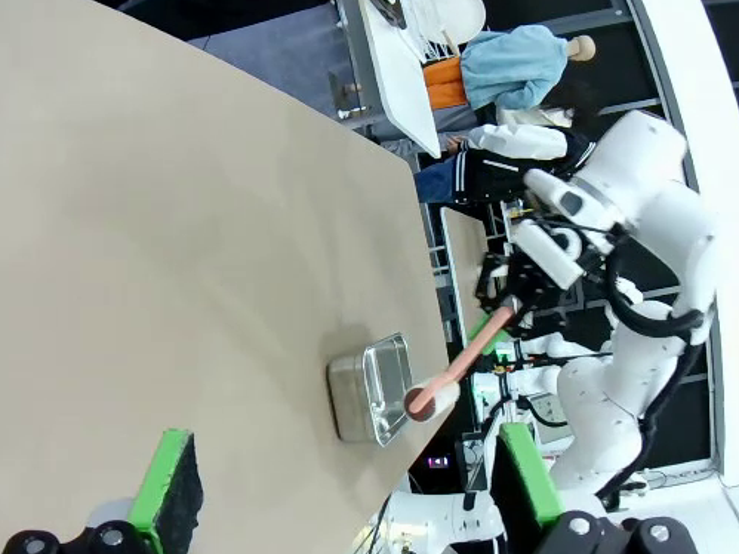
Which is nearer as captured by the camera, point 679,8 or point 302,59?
point 302,59

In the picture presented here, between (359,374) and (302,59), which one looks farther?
(302,59)

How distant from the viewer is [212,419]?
0.434 meters

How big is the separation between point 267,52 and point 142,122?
252.2cm

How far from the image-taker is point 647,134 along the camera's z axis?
21.99 inches

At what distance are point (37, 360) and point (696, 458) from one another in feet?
16.988

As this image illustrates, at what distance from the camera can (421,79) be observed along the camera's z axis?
5.617 ft

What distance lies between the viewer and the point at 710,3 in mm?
3495

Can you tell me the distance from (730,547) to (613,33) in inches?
166.43

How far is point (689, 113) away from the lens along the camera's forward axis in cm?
367.0

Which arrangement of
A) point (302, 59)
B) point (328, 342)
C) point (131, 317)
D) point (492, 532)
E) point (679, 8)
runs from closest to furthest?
point (131, 317)
point (328, 342)
point (492, 532)
point (302, 59)
point (679, 8)

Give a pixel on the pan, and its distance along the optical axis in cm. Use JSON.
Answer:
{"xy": [370, 387], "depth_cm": 63.3}

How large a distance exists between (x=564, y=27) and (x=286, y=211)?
4504 mm

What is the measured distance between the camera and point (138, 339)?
372 mm

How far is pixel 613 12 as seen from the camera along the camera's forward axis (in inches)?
157.36

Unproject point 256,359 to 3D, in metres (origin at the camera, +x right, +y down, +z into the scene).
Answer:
(-0.110, 0.081, 0.517)

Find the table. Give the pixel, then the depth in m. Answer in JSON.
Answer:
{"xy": [91, 254], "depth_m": 0.342}

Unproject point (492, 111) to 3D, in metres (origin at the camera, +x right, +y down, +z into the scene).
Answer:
(0.869, -1.158, 3.601)

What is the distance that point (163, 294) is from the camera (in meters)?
0.409
